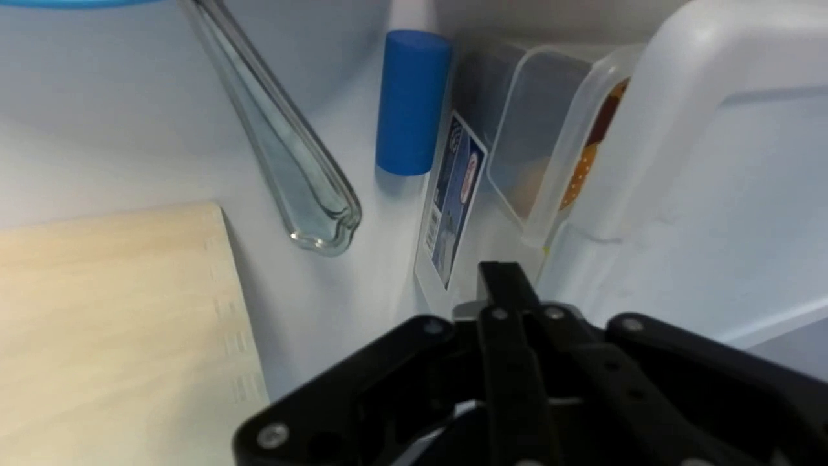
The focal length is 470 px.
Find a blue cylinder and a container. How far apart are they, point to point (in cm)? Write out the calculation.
Blue cylinder: at (414, 104), depth ≈ 22.0 cm
Container: at (544, 130), depth ≈ 16.7 cm
Gap in the image plane ≈ 5.2 cm
Depth gap = 22.0 − 16.7 = 5.3 cm
Straight-line distance = √(gap in the image plane² + depth gap²) = √(5.2² + 5.3²) = 7.4 cm
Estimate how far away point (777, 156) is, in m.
0.185
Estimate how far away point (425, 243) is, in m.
0.290
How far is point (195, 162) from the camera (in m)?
0.218
